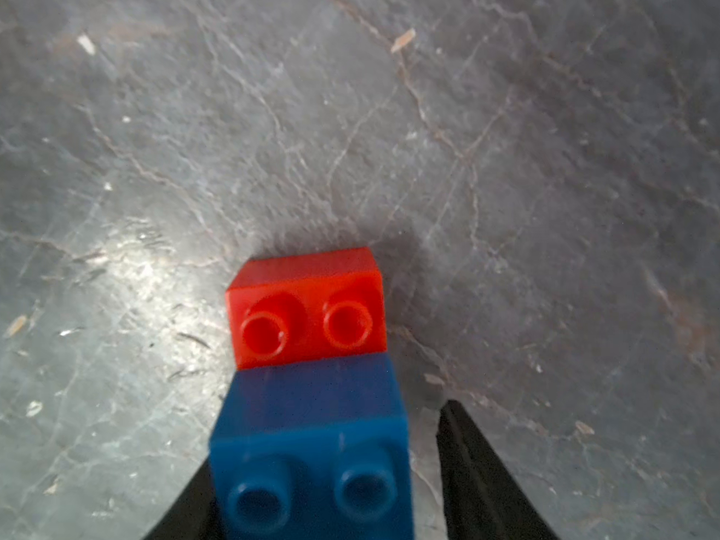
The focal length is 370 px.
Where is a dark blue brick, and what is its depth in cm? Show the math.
Pixel: (314, 421)
Edge pixels: (212, 470), (408, 459)
Apparent size = sqrt((408 - 212)**2 + (470 - 459)**2) = 196 px
Actual size ~ 3.2 cm
Depth = focal length * actual size / apparent size = 370 * 3.2 / 196 = 6.0 cm
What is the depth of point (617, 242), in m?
0.097
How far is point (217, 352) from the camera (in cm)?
9.6
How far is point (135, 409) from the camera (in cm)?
9.7
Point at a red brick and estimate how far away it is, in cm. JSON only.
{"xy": [305, 308], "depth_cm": 7.5}
